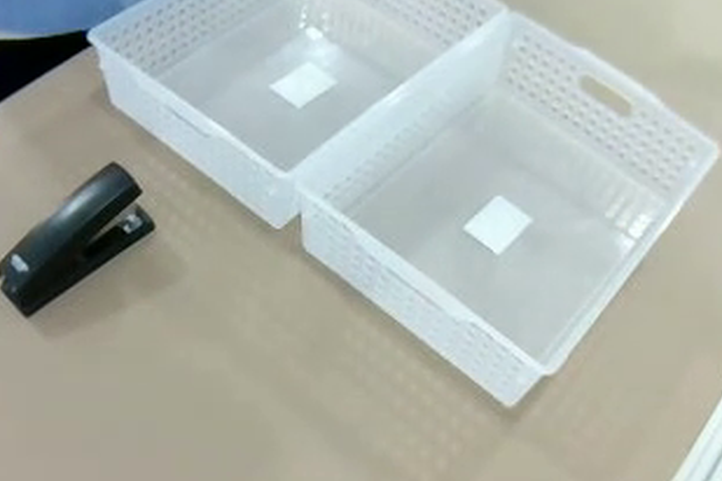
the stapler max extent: 5 inches
